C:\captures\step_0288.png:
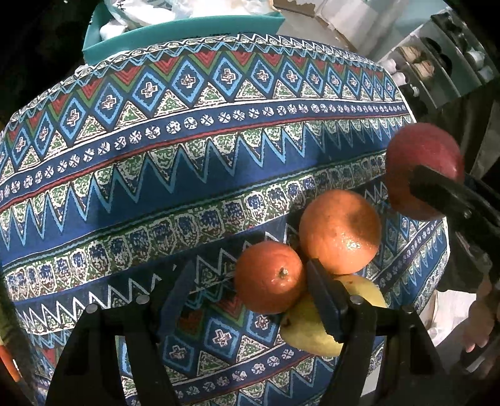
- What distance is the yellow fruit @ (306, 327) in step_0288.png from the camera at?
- 9.5 cm
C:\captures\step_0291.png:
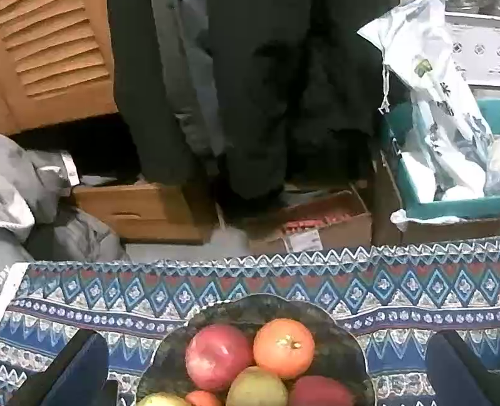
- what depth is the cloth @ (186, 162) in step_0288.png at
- 13.6 cm
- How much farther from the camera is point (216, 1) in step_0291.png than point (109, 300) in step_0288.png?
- 39.4 cm
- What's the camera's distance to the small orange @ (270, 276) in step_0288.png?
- 10.1 cm
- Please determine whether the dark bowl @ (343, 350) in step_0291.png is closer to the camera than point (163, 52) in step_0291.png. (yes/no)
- yes
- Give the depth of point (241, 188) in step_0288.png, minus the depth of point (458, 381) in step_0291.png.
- 6.7 cm
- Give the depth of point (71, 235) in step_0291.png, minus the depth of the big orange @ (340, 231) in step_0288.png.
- 79.6 cm
